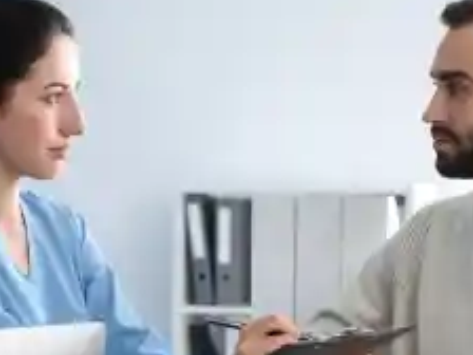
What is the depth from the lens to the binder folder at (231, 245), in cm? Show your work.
Edges: (233, 197), (233, 305)
Real size parallel to the image plane ≈ 33.7 cm
Apparent size = 305 − 197 = 108 px
Focal length ≈ 1530 px
Depth = focal length × real size / apparent size = 1530 × 33.7 / 108 = 477.4 cm
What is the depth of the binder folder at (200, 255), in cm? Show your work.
Edges: (200, 193), (200, 304)
Real size parallel to the image plane ≈ 35.2 cm
Apparent size = 304 − 193 = 111 px
Depth = focal length × real size / apparent size = 1530 × 35.2 / 111 = 485.2 cm
